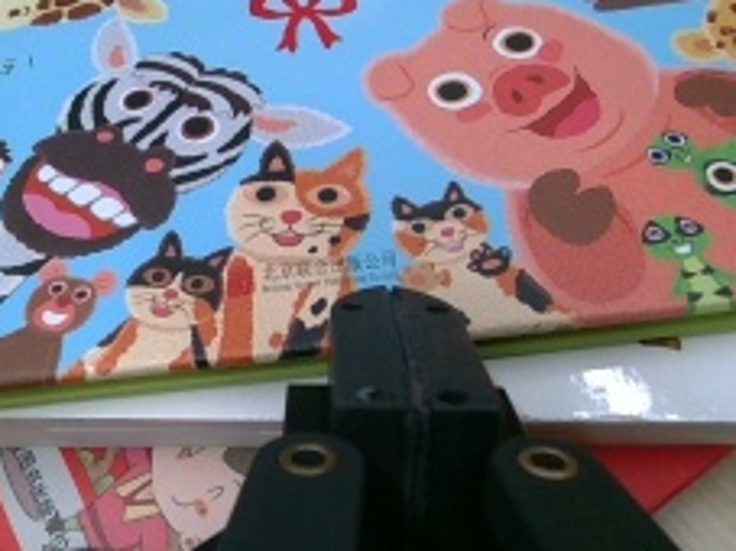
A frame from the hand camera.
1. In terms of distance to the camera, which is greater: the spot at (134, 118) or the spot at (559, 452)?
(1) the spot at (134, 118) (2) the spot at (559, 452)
(1)
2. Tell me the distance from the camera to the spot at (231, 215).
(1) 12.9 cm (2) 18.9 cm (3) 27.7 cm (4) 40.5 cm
(1)
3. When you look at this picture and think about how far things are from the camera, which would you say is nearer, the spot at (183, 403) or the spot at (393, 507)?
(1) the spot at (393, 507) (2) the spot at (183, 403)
(1)
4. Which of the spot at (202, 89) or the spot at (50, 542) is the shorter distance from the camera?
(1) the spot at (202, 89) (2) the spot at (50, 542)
(2)
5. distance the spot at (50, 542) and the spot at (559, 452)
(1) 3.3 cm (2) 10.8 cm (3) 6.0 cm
(2)
